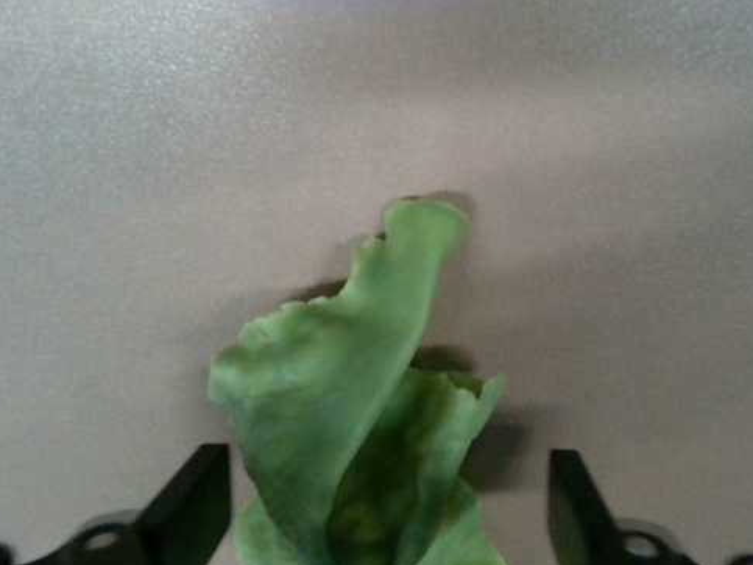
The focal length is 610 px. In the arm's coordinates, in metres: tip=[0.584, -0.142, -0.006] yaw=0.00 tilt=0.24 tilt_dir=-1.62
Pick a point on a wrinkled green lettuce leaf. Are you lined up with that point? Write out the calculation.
Wrinkled green lettuce leaf: at (368, 453)
Where the gripper would land: (389, 483)
Offset right in the image ≈ -0.001 m
Offset up in the image ≈ 0.029 m
Image right, in the arm's axes = (cos(yaw), sin(yaw)) = (cos(0.00), sin(0.00)) = (1.000, 0.000)
Image up, in the arm's axes = (-sin(yaw), cos(yaw)) = (0.000, 1.000)
Move = offset right × image right + offset up × image up = -0.001 × (1.000, 0.000) + 0.029 × (0.000, 1.000) = (-0.001, 0.029) m
New position = tip + move = (0.584, -0.142) + (-0.001, 0.029) = (0.583, -0.113) m
Distance to move = √((-0.001)² + 0.029²) = 0.029 m
Lined up (within 0.02 m)? 0.029 ≥ 0.02, so no
